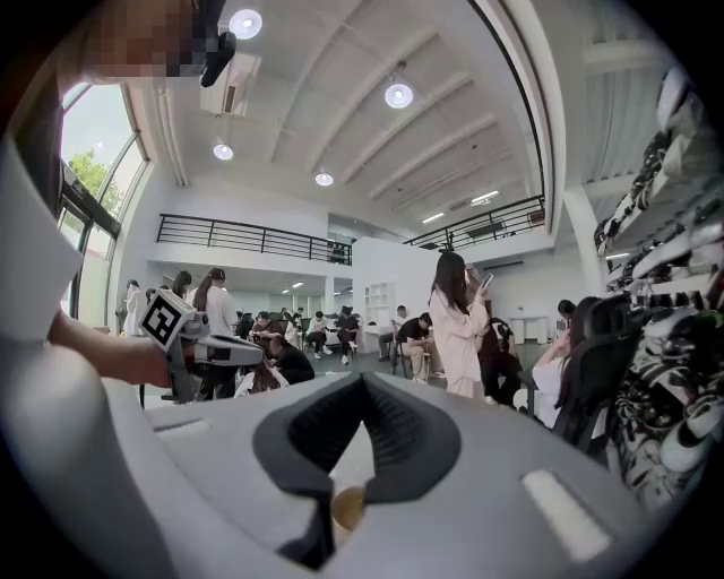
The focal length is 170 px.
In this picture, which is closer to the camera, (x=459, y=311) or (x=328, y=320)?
(x=459, y=311)

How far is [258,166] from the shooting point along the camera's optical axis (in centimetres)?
473.7

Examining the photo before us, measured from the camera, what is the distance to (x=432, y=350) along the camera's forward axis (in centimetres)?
263.9

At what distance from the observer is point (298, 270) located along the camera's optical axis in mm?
5081

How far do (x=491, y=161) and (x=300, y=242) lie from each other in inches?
288.04

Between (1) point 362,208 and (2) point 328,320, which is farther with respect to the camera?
(1) point 362,208

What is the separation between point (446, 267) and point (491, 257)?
12.916ft

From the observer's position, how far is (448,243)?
542.1 centimetres

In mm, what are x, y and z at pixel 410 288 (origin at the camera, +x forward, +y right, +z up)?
(4167, 1187, 0)

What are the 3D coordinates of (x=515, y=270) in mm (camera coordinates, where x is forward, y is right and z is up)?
(4054, 4525, 537)

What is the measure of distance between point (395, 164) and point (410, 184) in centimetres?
114.1

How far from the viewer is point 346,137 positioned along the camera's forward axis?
440.2cm

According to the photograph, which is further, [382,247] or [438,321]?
[382,247]

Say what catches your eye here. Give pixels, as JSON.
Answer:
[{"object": "tan bowl", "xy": [345, 509]}]

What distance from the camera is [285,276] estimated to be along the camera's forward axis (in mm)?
5261

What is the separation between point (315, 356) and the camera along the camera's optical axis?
13.430ft

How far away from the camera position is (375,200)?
23.939 feet

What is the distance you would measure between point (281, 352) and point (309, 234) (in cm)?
455.5
